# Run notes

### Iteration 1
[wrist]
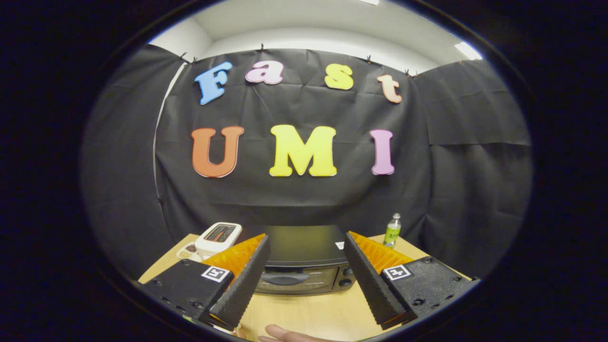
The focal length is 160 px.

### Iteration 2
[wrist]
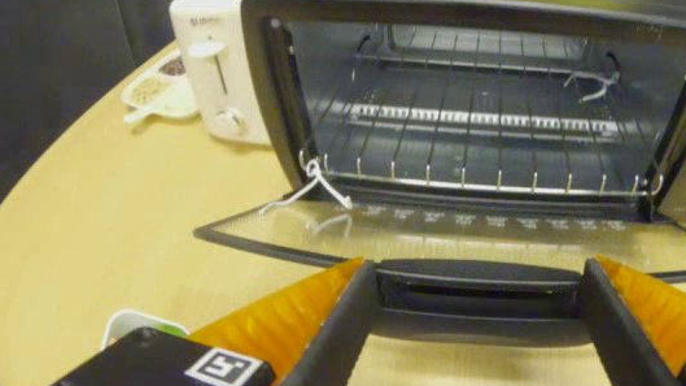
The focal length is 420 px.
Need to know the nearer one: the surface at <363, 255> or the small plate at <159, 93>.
surface at <363, 255>
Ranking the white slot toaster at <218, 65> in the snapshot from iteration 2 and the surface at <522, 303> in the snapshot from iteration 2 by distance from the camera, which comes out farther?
white slot toaster at <218, 65> in the snapshot from iteration 2
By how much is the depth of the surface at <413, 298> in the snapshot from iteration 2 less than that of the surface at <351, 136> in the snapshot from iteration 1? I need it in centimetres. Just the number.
67.1
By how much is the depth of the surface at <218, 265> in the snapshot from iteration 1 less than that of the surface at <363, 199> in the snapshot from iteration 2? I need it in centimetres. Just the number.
25.4
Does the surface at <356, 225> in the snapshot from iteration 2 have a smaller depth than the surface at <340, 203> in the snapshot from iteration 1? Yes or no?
Yes.
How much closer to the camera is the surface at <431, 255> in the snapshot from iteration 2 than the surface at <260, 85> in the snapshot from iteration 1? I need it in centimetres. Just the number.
44.6
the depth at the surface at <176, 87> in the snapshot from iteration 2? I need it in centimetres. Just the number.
52.1
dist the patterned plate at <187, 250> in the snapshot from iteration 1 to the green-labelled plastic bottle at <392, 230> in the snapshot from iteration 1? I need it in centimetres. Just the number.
87.2
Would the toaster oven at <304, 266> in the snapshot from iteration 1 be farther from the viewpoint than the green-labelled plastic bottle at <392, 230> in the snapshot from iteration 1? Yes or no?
No.
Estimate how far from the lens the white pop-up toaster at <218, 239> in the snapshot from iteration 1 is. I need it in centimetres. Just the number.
40.2
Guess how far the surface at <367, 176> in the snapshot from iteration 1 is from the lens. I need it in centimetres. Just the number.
81.3
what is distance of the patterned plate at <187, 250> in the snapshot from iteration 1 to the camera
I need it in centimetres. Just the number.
44.2
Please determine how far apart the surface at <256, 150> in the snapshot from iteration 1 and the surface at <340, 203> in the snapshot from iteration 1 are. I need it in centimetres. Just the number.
53.7
